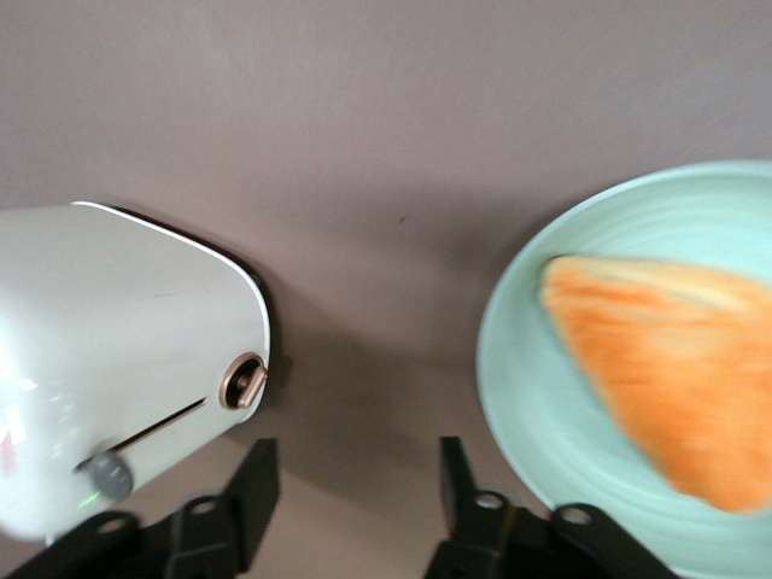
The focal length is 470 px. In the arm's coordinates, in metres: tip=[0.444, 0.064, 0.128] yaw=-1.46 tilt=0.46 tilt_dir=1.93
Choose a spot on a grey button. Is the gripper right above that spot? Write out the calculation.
Grey button: at (111, 477)
Where the gripper would land: (477, 329)
Error right in the image ≈ -0.133 m
Error up in the image ≈ -0.046 m
Image right, in the arm's axes = (cos(yaw), sin(yaw)) = (cos(-1.46), sin(-1.46)) = (0.111, -0.994)
Image up, in the arm's axes = (-sin(yaw), cos(yaw)) = (0.994, 0.111)
Move = error right · image right + error up · image up = -0.133 · (0.111, -0.994) + (-0.046) · (0.994, 0.111) = (-0.060, 0.127) m
New position = tip + move = (0.444, 0.064) + (-0.060, 0.127) = (0.384, 0.191) m
Distance to move = √((-0.060)² + 0.127²) = 0.140 m
Lined up (within 0.02 m)? 0.140 ≥ 0.02, so no
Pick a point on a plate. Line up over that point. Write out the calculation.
Plate: at (530, 398)
Where the gripper would land: (477, 329)
Error right in the image ≈ 0.033 m
Error up in the image ≈ -0.035 m
Image right, in the arm's axes = (cos(yaw), sin(yaw)) = (cos(-1.46), sin(-1.46)) = (0.111, -0.994)
Image up, in the arm's axes = (-sin(yaw), cos(yaw)) = (0.994, 0.111)
Move = error right · image right + error up · image up = 0.033 · (0.111, -0.994) + (-0.035) · (0.994, 0.111) = (-0.031, -0.037) m
New position = tip + move = (0.444, 0.064) + (-0.031, -0.037) = (0.413, 0.027) m
Distance to move = √((-0.031)² + (-0.037)²) = 0.048 m
Lined up before the move (within 0.02 m)? 0.048 ≥ 0.02, so no
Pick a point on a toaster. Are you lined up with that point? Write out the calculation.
Toaster: at (122, 339)
Where the gripper would land: (477, 329)
Error right in the image ≈ -0.146 m
Error up in the image ≈ 0.013 m, after correcting for the viewing angle (in raw pixels, the point is below the landing spot)
Image right, in the arm's axes = (cos(yaw), sin(yaw)) = (cos(-1.46), sin(-1.46)) = (0.111, -0.994)
Image up, in the arm's axes = (-sin(yaw), cos(yaw)) = (0.994, 0.111)
Move = error right · image right + error up · image up = -0.146 · (0.111, -0.994) + 0.013 · (0.994, 0.111) = (-0.003, 0.147) m
New position = tip + move = (0.444, 0.064) + (-0.003, 0.147) = (0.441, 0.211) m
Distance to move = √((-0.003)² + 0.147²) = 0.147 m
Lined up (within 0.02 m)? 0.147 ≥ 0.02, so no
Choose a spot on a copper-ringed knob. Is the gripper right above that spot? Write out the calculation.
Copper-ringed knob: at (245, 382)
Where the gripper would land: (477, 329)
Error right in the image ≈ -0.146 m
Error up in the image ≈ -0.043 m
Image right, in the arm's axes = (cos(yaw), sin(yaw)) = (cos(-1.46), sin(-1.46)) = (0.111, -0.994)
Image up, in the arm's axes = (-sin(yaw), cos(yaw)) = (0.994, 0.111)
Move = error right · image right + error up · image up = -0.146 · (0.111, -0.994) + (-0.043) · (0.994, 0.111) = (-0.059, 0.140) m
New position = tip + move = (0.444, 0.064) + (-0.059, 0.140) = (0.385, 0.204) m
Distance to move = √((-0.059)² + 0.140²) = 0.152 m
Lined up (within 0.02 m)? 0.152 ≥ 0.02, so no
